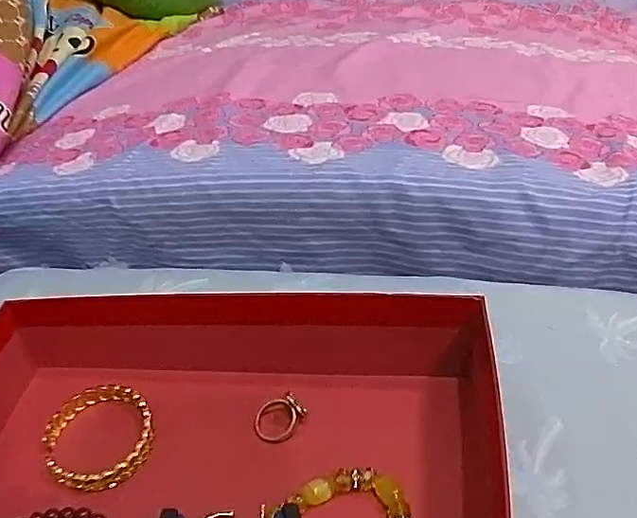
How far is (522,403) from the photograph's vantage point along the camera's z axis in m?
0.255

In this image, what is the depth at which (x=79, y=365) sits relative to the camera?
0.296 meters

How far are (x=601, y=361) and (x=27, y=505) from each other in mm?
288

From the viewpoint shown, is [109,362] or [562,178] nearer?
[109,362]

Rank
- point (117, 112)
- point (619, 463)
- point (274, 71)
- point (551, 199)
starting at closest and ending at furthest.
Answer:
point (619, 463) < point (551, 199) < point (117, 112) < point (274, 71)

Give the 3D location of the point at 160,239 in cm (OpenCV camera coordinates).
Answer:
(-11.3, -1.6, 41.4)

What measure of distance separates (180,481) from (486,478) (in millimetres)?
129

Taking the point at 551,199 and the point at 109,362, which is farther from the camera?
the point at 551,199

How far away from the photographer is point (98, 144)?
47.1 centimetres

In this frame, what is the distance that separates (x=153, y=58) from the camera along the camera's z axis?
2.265 feet

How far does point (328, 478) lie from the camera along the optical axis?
22.5 cm

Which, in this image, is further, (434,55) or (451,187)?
(434,55)

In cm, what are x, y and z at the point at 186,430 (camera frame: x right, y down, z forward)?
(-6.0, 7.8, 25.7)

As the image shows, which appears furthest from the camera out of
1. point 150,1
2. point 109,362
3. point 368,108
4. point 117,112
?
point 150,1

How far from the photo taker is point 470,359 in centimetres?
25.4

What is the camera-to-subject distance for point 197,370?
0.286m

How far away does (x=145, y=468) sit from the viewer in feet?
0.791

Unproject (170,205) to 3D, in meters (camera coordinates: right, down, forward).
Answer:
(-0.102, -0.039, 0.404)

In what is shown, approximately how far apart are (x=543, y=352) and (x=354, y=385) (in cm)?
10.0

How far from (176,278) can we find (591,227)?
26.3cm

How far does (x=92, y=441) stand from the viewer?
255 millimetres

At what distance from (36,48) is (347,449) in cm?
58.0

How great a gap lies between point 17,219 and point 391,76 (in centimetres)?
35.5
